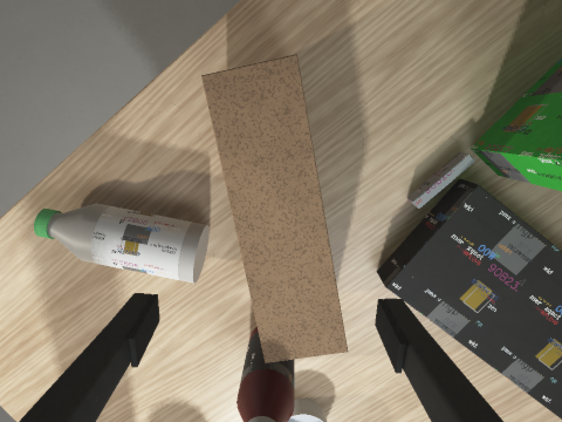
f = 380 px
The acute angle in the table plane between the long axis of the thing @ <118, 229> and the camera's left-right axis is 11 deg.
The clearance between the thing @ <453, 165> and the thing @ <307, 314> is 90 mm.
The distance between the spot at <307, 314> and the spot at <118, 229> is 197 mm.
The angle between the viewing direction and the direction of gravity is 13 deg.
